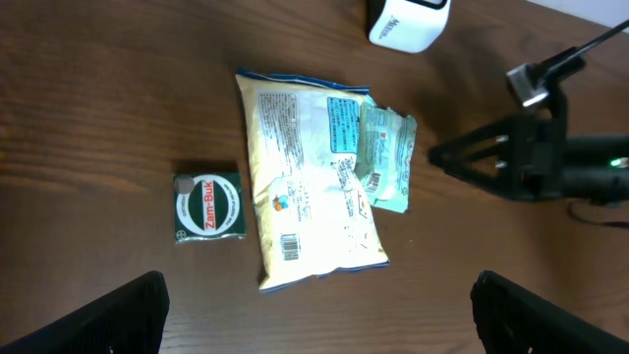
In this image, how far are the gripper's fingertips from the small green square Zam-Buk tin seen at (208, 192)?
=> 22.3 centimeters
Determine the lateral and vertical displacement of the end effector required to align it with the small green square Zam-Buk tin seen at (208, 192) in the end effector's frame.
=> 10.0 centimeters left, 6.9 centimeters down
